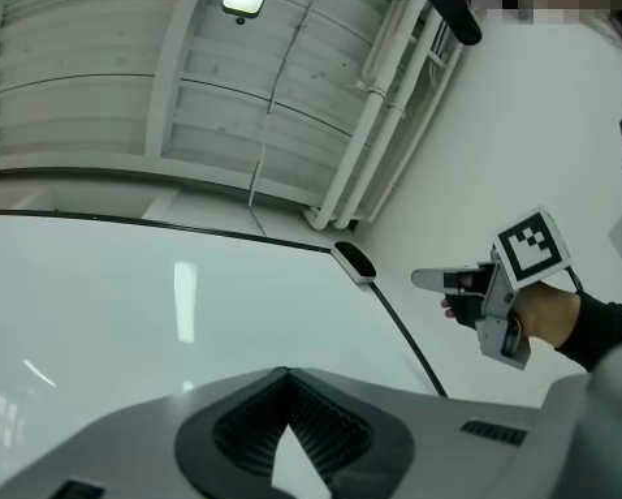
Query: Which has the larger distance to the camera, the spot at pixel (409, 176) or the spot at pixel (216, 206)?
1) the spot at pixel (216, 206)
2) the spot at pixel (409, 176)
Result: 2) the spot at pixel (409, 176)
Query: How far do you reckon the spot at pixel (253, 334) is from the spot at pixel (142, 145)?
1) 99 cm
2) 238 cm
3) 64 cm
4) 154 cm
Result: 4) 154 cm
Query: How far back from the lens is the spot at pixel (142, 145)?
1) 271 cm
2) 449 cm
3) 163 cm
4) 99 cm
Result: 4) 99 cm
